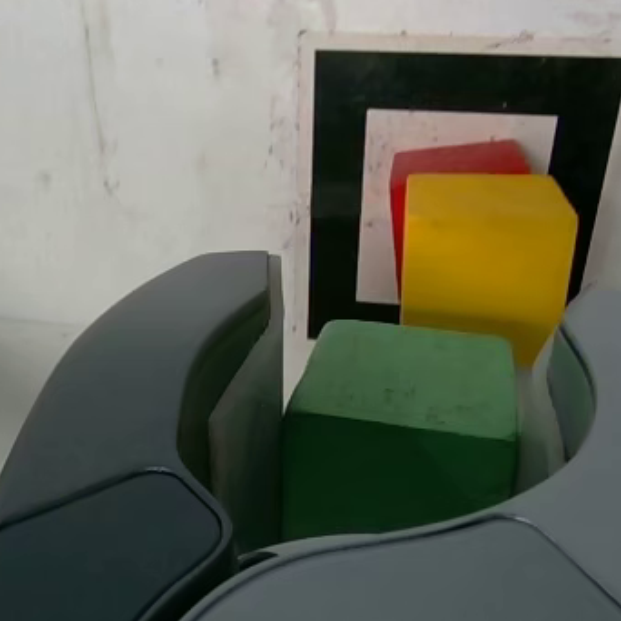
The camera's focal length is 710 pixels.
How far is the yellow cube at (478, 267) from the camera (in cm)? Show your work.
Real size: about 3.7 cm
Edges: (403, 264), (570, 271)
Size in pixels = sqrt((570 - 403)^2 + (271 - 264)^2) = 167 px
Depth = focal length * real size / size in pixels = 710 * 3.7 / 167 = 15.7 cm
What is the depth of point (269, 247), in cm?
26.5
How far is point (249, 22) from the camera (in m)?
0.229
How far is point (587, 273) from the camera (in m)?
0.245
